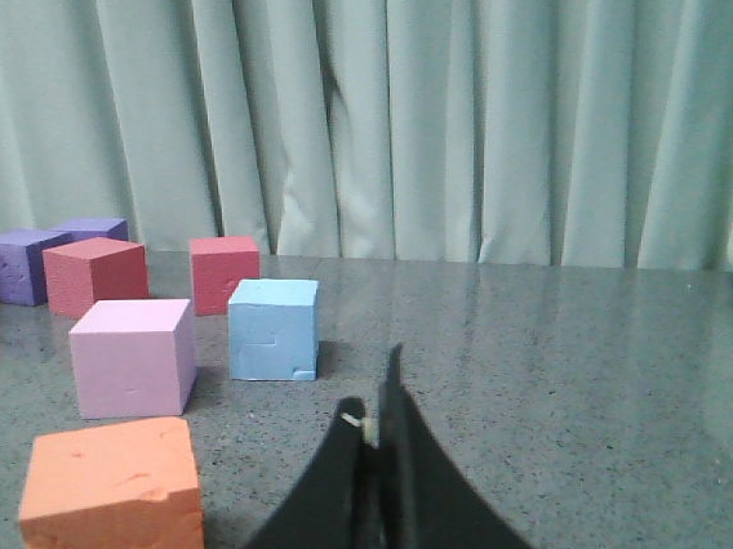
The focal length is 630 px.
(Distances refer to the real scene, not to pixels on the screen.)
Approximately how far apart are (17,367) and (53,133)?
0.412 meters

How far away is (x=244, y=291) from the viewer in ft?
1.551

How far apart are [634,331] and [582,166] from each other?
24.3cm

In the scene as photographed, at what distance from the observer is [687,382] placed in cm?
47.7

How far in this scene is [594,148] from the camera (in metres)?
0.734

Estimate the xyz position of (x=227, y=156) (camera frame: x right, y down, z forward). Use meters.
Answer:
(-0.168, -0.143, 0.770)

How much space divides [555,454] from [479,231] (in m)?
0.444

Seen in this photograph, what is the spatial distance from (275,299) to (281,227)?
0.358 metres

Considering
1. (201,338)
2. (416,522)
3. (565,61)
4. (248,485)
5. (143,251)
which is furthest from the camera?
(565,61)

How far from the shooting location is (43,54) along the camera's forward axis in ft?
2.491

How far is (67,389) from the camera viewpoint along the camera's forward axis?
447mm

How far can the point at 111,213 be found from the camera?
811 mm

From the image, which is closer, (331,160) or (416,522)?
(416,522)

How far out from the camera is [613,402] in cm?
44.3

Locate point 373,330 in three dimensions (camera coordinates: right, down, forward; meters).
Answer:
(0.006, 0.050, 0.564)

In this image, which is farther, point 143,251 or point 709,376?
point 143,251

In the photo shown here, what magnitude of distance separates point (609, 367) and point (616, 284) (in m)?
0.243

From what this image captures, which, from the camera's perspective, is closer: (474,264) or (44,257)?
(44,257)

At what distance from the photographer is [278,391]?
451 mm

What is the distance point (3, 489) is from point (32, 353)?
187mm

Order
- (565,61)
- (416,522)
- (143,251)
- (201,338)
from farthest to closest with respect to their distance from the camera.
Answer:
(565,61)
(143,251)
(201,338)
(416,522)

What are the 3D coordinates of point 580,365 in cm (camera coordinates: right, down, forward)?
(16.7, 7.1, 50.1)

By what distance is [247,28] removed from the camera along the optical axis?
2.451ft
